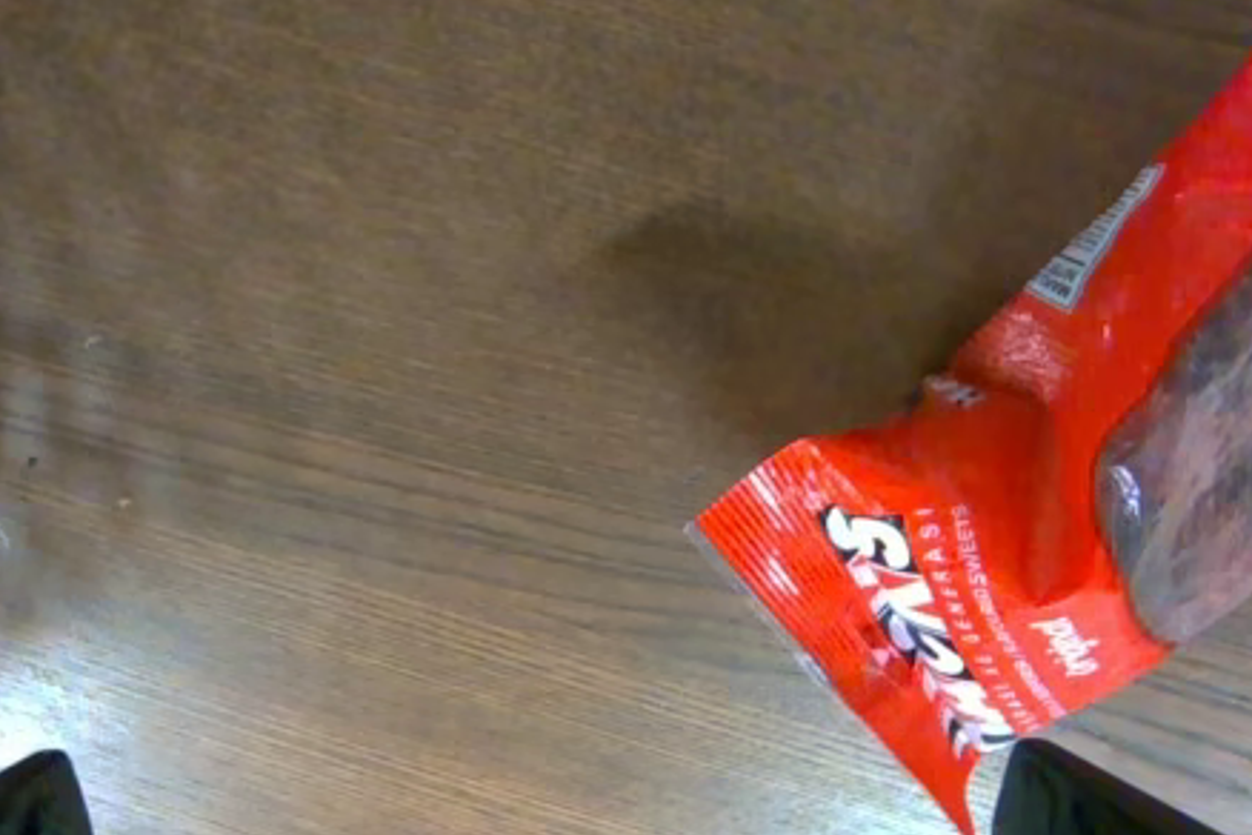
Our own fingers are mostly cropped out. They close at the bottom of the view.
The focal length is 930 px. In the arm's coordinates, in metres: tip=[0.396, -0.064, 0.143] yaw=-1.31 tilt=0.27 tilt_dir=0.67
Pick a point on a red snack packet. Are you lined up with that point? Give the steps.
Red snack packet: pixel (987, 544)
Spot straight below the gripper: (609, 481)
Error right in the picture ≈ 0.076 m
Error up in the picture ≈ 0.002 m
Picture right, in the arm's axes = (cos(yaw), sin(yaw)) = (cos(-1.31), sin(-1.31)) = (0.258, -0.966)
Picture up, in the arm's axes = (-sin(yaw), cos(yaw)) = (0.966, 0.258)
Move = error right × picture right + error up × picture up = 0.076 × (0.258, -0.966) + 0.002 × (0.966, 0.258) = (0.022, -0.073) m
Goal = tip + move = (0.396, -0.064) + (0.022, -0.073) = (0.418, -0.137) m
Distance to move = √(0.022² + (-0.073)²) = 0.076 m
Lined up (within 0.02 m)? 0.076 ≥ 0.02, so no
